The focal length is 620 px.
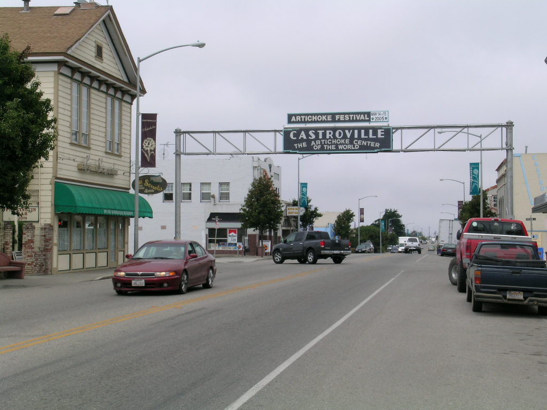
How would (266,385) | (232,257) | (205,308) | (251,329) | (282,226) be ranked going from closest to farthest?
(266,385)
(251,329)
(205,308)
(232,257)
(282,226)

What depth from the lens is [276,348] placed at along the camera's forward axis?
9.30m

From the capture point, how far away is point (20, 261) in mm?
22234

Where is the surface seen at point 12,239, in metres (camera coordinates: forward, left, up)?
(24.78, 10.46, -1.40)

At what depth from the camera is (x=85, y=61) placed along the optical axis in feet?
88.4

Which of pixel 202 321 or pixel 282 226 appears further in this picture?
pixel 282 226

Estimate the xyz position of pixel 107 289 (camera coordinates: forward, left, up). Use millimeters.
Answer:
(18922, 5079, -2593)

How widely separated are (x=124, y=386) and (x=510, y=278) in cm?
908

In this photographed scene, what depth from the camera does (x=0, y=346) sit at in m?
9.14

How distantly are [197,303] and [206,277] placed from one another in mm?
4212

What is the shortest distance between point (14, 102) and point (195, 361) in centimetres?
1357

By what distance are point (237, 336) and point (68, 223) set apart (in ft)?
58.3

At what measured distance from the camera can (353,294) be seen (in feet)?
57.9

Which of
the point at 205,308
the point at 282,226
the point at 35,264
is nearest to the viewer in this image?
the point at 205,308

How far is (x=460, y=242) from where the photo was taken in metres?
20.3

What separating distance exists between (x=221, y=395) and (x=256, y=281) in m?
15.7

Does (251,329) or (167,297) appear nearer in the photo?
(251,329)

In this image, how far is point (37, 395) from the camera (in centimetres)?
646

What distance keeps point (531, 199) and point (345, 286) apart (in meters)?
50.9

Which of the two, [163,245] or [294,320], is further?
[163,245]

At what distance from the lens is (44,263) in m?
24.5

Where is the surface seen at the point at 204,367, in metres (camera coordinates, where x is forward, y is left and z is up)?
(7.93, 0.88, -2.08)

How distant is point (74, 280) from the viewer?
22.5 meters
